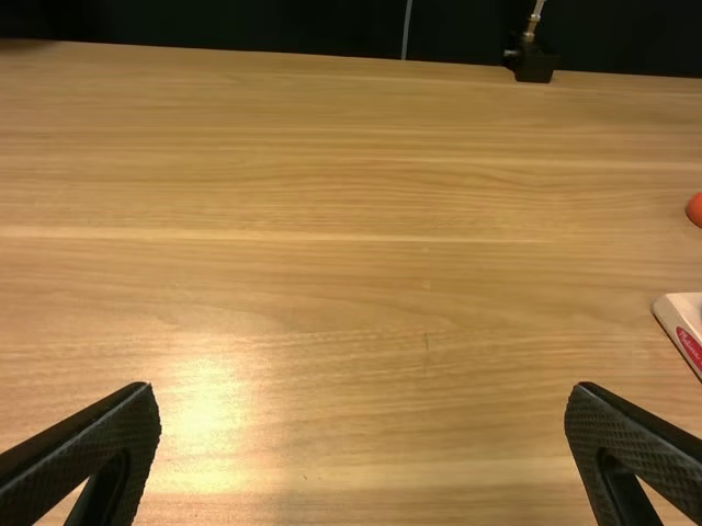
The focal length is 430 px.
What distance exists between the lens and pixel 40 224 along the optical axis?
0.296 metres

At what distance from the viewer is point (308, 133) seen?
412 mm

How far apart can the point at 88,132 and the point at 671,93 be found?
687 mm

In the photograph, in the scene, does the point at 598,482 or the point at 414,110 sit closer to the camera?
the point at 598,482

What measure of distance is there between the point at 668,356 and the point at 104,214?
384mm

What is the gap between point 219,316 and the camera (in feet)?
0.828

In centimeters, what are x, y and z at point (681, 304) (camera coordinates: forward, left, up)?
(26.1, -20.1, -2.7)

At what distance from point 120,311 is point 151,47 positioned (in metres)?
0.427

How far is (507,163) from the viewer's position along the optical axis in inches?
15.75

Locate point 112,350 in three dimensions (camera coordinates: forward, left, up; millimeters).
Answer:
(231, 131, -48)

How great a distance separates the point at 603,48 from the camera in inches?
22.62

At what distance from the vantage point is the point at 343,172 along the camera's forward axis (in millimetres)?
368

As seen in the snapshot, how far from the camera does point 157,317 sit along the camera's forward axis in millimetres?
248

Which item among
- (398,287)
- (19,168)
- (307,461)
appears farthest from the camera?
(19,168)

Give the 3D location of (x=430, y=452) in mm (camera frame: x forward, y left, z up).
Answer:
(205, -36, -92)

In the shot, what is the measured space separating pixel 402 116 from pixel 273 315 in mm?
286

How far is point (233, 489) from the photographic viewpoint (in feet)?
0.613

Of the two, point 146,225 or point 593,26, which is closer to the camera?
point 146,225

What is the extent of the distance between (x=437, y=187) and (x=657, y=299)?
177 millimetres

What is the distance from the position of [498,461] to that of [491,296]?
0.353 ft

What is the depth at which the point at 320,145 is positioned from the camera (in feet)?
1.304

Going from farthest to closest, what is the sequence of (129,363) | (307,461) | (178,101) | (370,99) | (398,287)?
(370,99), (178,101), (398,287), (129,363), (307,461)

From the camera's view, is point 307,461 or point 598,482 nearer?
point 598,482
